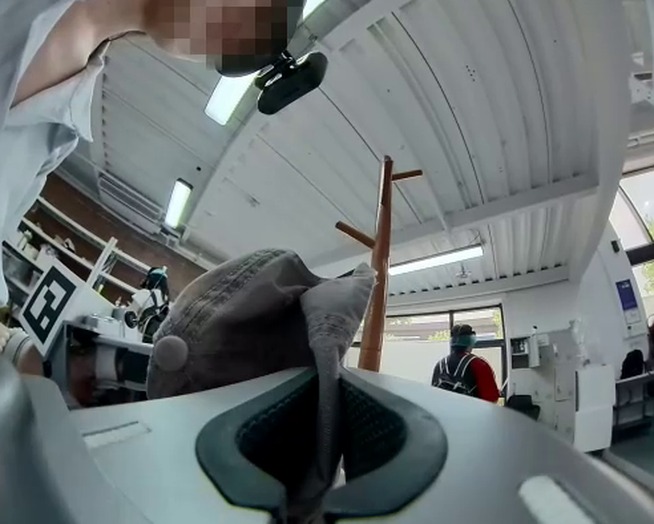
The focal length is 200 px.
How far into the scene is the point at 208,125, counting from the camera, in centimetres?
164.8 cm.
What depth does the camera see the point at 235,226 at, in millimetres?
3046 mm.
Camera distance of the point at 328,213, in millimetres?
2465 mm.
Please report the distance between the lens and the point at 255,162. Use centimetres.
199.1 cm.
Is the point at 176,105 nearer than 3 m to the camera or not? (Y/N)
Y.
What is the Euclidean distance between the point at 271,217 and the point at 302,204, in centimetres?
56.6 cm.
